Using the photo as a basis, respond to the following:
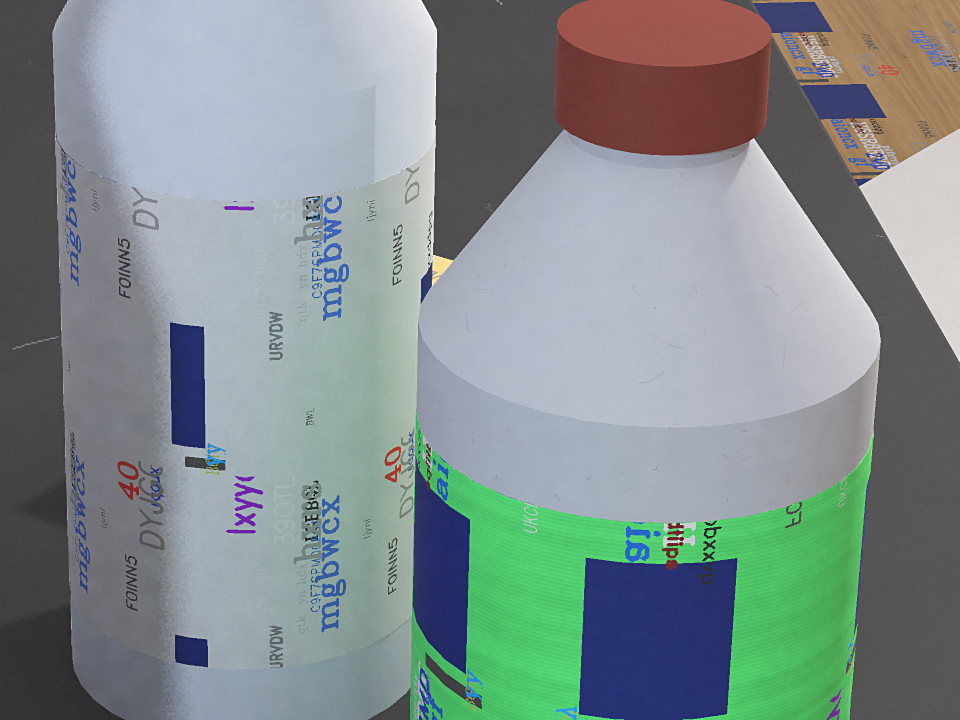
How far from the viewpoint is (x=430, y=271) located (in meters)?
0.569

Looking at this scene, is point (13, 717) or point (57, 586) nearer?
point (13, 717)

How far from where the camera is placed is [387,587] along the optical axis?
57.9 cm

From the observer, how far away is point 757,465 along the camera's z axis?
46.7cm

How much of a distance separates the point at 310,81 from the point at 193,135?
2.0 centimetres

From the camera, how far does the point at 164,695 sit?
1.892 feet

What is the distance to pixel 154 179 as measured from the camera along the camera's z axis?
21.08 inches

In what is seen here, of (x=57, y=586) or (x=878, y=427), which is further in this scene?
(x=878, y=427)

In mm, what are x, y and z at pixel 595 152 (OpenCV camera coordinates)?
(16, -29, 469)

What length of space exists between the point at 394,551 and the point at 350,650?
0.73 inches

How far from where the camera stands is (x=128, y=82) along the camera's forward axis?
531 millimetres

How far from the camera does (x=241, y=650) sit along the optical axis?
570mm

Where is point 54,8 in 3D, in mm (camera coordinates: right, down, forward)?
(-114, -94, 905)

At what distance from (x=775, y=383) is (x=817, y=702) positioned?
0.056 meters

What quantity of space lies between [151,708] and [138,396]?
0.195 ft

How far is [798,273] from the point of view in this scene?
473 millimetres

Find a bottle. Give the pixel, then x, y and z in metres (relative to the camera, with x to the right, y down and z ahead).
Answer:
(643, 408), at (0.022, 0.007, 0.461)

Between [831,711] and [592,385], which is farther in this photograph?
[831,711]
